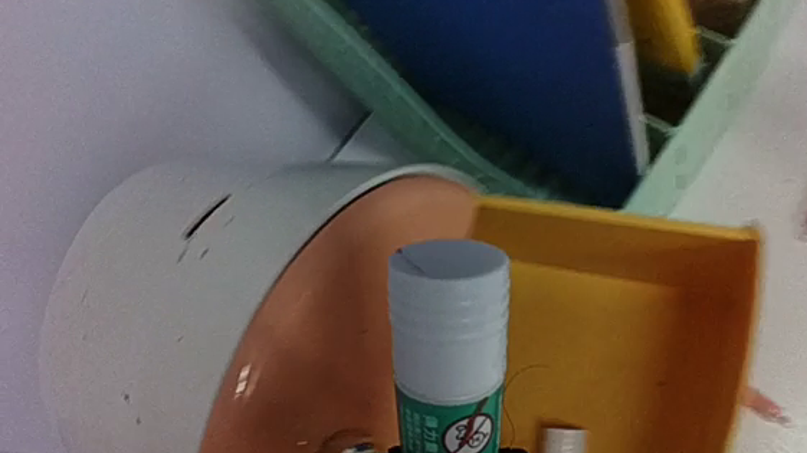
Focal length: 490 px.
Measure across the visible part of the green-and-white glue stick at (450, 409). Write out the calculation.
Actual size ≈ 1.8 cm
Endpoints: (399, 409), (501, 409)
Size in pixels = 501 − 399 = 102 px
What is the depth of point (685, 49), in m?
0.240
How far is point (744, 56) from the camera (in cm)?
28.5
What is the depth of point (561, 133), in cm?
28.7
